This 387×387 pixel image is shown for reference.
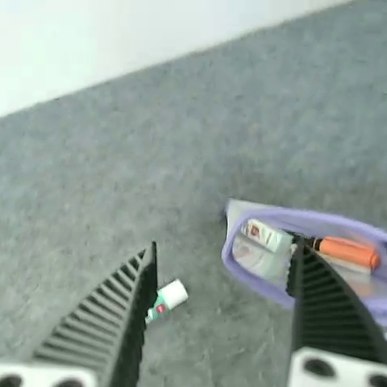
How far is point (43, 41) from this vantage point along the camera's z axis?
1.291 feet

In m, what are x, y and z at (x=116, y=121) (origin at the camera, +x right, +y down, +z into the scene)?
(-0.094, -0.088, 0.444)

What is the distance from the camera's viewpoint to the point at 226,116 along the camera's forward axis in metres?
0.45

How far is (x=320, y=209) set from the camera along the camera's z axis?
39.3 centimetres

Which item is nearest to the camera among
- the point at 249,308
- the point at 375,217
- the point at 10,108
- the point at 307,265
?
the point at 307,265

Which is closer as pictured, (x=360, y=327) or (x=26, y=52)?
(x=360, y=327)

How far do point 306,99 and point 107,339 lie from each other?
0.43 metres

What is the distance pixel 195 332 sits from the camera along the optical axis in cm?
33.5

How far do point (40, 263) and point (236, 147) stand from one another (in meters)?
0.25

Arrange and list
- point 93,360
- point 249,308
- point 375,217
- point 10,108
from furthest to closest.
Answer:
1. point 10,108
2. point 375,217
3. point 249,308
4. point 93,360

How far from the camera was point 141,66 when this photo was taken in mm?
477

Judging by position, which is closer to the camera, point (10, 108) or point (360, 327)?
point (360, 327)

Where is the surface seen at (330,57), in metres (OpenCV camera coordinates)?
(0.181, -0.180, 0.488)

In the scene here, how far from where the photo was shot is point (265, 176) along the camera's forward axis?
1.345ft

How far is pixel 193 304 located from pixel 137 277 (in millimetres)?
249

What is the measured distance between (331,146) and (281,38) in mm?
179

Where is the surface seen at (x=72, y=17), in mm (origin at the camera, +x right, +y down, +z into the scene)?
(-128, -187, 386)

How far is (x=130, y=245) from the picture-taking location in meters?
0.37

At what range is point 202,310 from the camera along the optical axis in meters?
0.34

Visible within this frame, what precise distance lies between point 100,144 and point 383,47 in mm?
395

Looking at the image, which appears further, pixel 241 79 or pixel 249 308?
pixel 241 79

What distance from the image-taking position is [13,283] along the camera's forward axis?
1.163ft

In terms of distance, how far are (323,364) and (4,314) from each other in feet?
1.12
